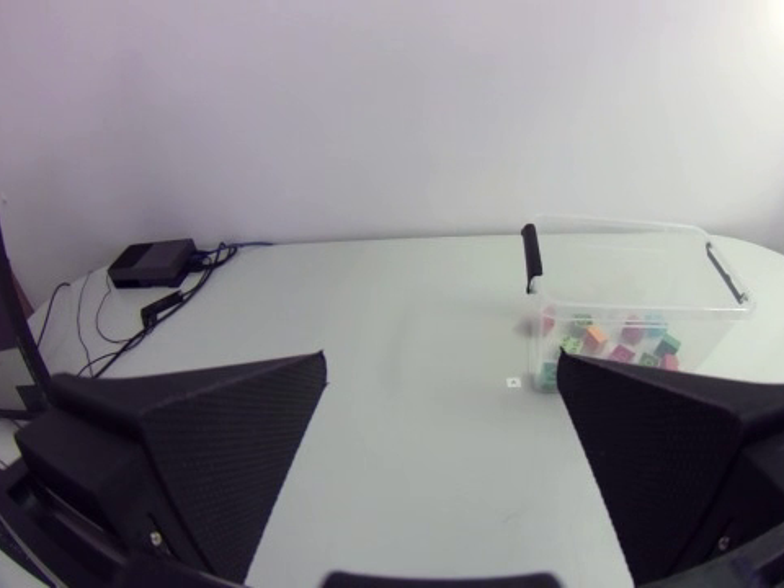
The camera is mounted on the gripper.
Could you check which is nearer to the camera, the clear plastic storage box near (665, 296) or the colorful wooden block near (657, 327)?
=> the colorful wooden block
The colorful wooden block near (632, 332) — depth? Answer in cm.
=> 36.5 centimeters
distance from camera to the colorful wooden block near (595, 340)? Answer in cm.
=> 37.9 centimeters
